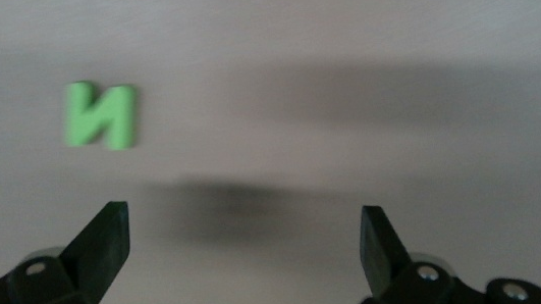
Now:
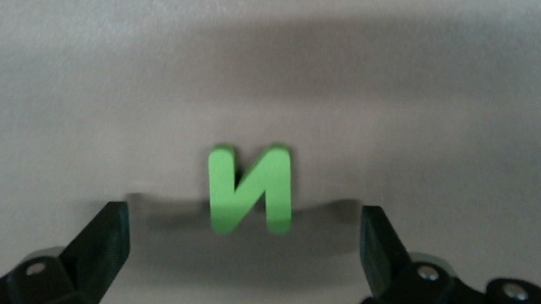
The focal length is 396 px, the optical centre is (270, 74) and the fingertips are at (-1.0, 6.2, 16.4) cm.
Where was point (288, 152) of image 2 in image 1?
[134, 90]
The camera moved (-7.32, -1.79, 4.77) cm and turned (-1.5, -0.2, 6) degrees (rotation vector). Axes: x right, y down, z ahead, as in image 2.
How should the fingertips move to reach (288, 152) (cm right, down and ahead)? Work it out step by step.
Same point in image 1: (134, 90)
Lens distortion: small
Corrected for the turn = (134, 90) rotated by (1.5, 0.2, -6) degrees = (138, 94)
Disparity in x = 138 - 288 = -150 px
Pixels from centre = 138 - 270 = -132 px
Depth = (focal length * move right - pixels from centre * move ahead) / disparity = (396 * (-7.32) - (-132) * 4.77) / (-150) = (-2898.72 - (-629.64)) / (-150) = -2269.08 / (-150) = 15.1 cm
Right of the camera = (x - centre x) * depth / focal length = (288 - 270) * 15.1 / 396 = 0.7 cm
Down from the camera = (y - centre y) * depth / focal length = (152 - 74) * 15.1 / 396 = 3.0 cm
Offset = (right, down, depth) - fingertips = (0.7, 3.0, 15.1) - (-1.0, 6.2, 16.4) = (1.7, -3.2, -1.3) cm
If I closed now, would that point be between the fingertips? no
